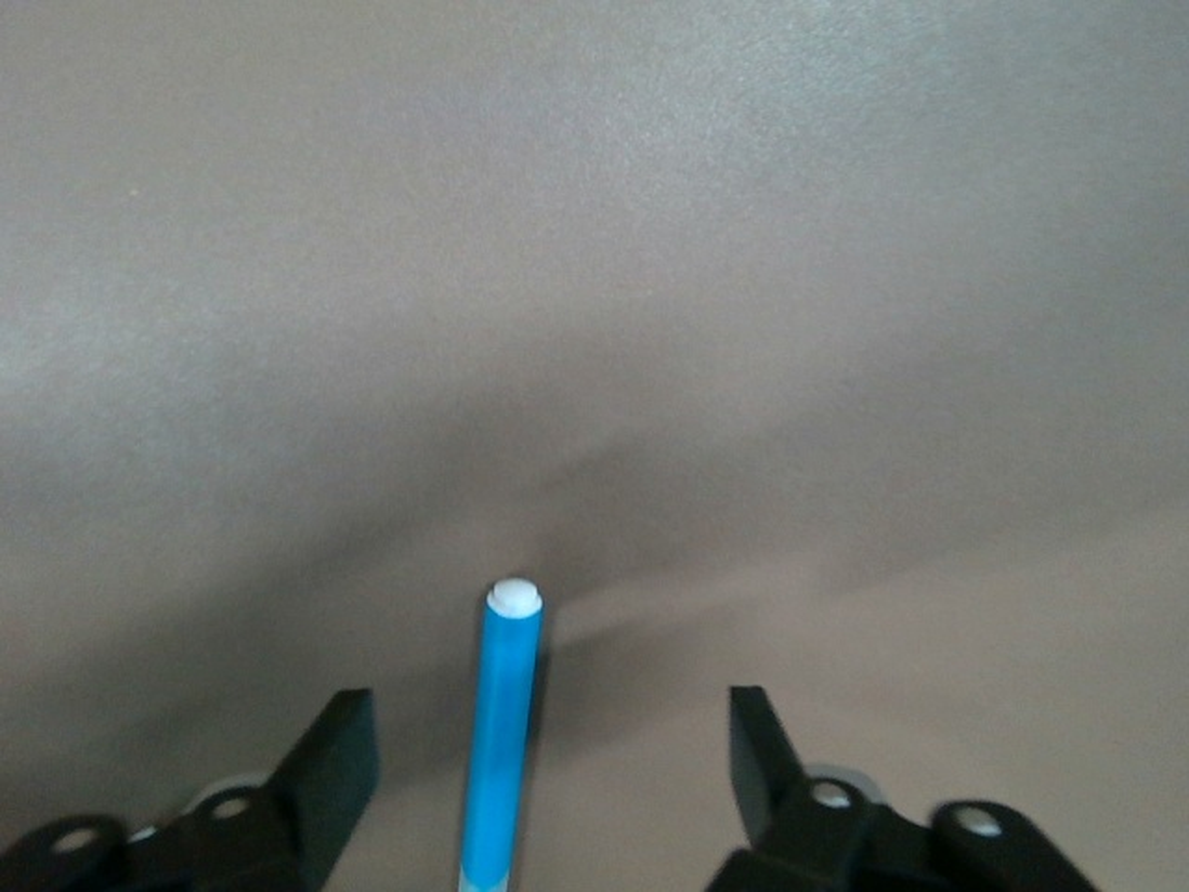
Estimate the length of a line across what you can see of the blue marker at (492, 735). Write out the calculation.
Physical size: about 1.6 cm
Opposite edges: (473, 733), (528, 739)
Apparent size = sqrt((528 - 473)^2 + (739 - 733)^2) = 55 px
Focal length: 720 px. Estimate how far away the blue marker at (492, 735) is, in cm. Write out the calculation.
Distance = focal length * physical size / apparent size = 720 * 1.6 / 55 = 20.9 cm
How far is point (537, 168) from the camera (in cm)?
17.8
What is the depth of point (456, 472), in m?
0.20
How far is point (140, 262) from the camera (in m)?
0.18
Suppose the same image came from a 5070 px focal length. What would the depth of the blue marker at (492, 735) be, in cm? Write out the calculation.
Distance = focal length * physical size / apparent size = 5070 * 1.6 / 55 = 147.5 cm
